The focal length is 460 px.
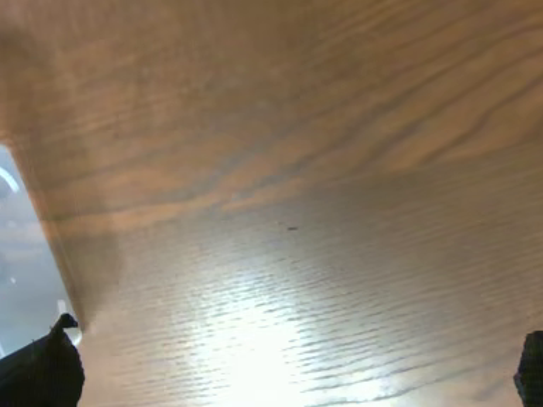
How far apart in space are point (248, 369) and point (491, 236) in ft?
0.661

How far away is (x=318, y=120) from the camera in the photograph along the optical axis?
30.4cm

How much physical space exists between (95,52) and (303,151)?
159 millimetres

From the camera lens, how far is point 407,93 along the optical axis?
291 millimetres

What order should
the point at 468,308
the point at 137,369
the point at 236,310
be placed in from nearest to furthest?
the point at 468,308, the point at 236,310, the point at 137,369

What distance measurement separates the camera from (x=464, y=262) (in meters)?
0.306

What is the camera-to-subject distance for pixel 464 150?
0.292m

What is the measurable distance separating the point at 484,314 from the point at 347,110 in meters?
0.170

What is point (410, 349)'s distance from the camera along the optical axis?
325 mm

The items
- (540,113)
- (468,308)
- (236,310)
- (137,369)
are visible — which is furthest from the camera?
(137,369)

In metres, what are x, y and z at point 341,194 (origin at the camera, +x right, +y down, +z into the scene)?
(0.048, -0.006, 0.311)

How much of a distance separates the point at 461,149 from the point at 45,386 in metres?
0.273

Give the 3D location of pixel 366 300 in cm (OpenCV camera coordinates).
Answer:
(6.8, 6.9, 32.3)

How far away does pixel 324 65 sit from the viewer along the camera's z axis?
297mm

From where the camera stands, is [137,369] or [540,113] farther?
[137,369]

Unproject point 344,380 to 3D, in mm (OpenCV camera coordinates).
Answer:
(55, 132, 339)

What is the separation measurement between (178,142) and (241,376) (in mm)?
182

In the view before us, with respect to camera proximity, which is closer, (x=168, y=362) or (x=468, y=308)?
(x=468, y=308)

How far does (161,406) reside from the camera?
14.55 inches

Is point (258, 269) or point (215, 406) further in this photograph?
point (215, 406)

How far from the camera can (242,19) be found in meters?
0.300

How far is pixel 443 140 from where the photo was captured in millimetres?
293

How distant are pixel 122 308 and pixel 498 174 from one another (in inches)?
11.35
